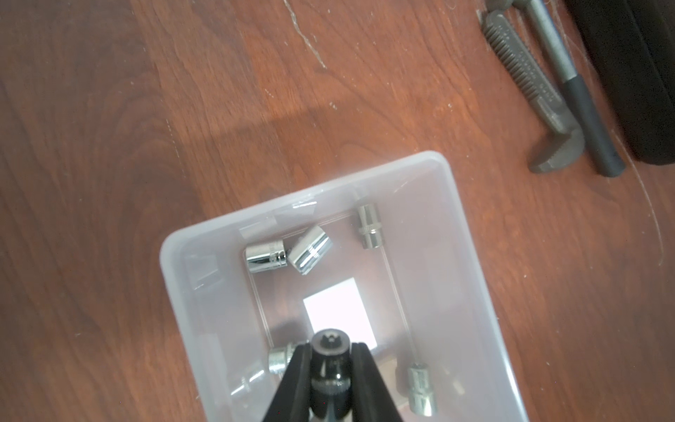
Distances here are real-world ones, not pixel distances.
direct distance the spot at column 361, row 144–the spot at column 288, row 388: 145mm.
camera depth of the spot at column 105, row 367: 135mm.
line length the spot at column 105, row 367 to the spot at column 288, row 289: 110mm.
the spot at column 218, row 181 z distance from camera: 153mm.
lens-to-spot at column 288, row 388 distance: 63mm.
